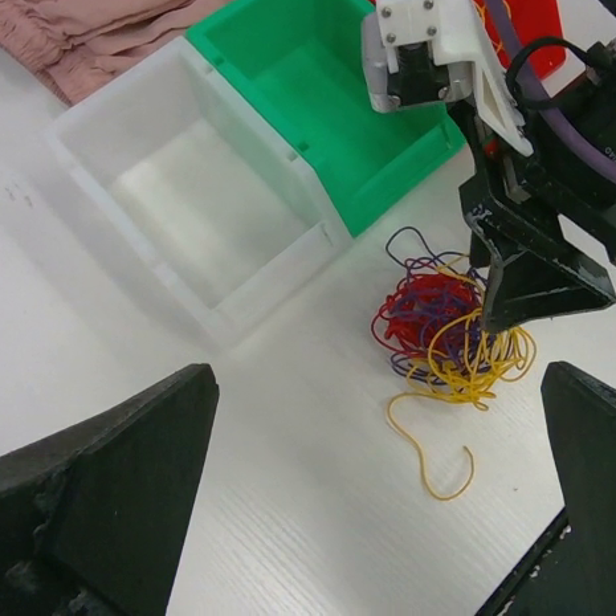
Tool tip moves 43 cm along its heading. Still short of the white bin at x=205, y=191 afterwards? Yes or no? no
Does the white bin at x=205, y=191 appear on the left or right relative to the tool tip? left
